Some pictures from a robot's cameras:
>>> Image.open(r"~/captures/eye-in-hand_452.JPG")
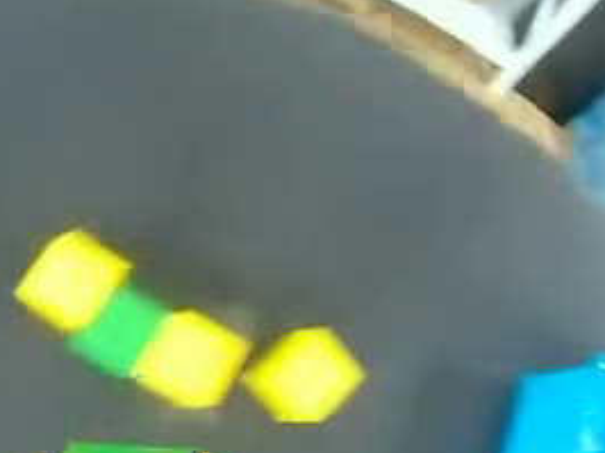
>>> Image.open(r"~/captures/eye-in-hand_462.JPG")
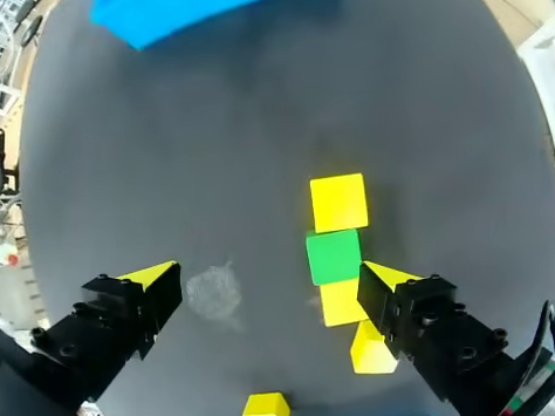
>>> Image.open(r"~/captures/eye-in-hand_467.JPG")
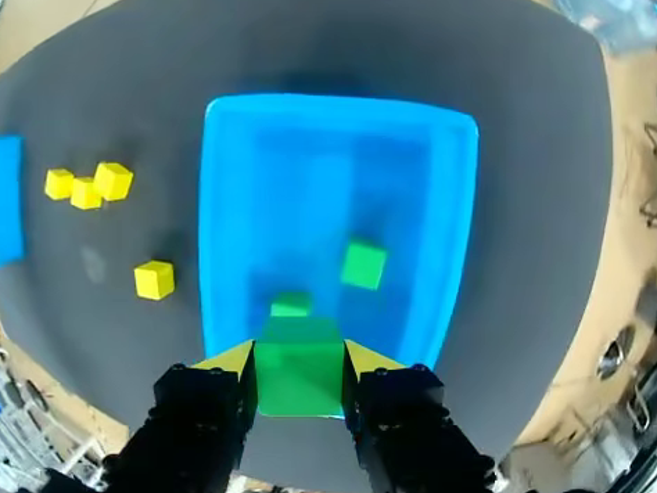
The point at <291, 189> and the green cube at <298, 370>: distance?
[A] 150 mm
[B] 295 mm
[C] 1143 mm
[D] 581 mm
[A] 150 mm
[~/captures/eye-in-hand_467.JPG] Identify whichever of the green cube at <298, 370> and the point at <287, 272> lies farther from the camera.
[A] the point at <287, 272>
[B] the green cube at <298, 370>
[A] the point at <287, 272>
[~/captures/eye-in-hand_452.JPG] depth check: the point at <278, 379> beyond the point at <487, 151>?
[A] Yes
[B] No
[B] No
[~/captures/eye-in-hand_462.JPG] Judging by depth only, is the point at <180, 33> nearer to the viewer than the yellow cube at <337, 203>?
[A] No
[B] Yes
[A] No
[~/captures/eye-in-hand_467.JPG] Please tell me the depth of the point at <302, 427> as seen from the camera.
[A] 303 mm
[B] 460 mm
[A] 303 mm
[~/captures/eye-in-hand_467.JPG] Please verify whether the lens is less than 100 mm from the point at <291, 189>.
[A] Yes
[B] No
[B] No
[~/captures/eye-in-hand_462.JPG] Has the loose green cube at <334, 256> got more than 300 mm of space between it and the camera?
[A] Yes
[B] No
[B] No
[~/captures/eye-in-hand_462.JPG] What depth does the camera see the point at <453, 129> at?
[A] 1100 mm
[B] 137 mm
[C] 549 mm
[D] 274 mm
[B] 137 mm
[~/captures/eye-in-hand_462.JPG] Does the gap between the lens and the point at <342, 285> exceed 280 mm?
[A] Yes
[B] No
[B] No
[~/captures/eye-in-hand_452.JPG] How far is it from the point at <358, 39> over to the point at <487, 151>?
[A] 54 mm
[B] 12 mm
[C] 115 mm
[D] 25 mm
[C] 115 mm
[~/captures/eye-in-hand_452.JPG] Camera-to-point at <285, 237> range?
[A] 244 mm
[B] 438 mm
[A] 244 mm
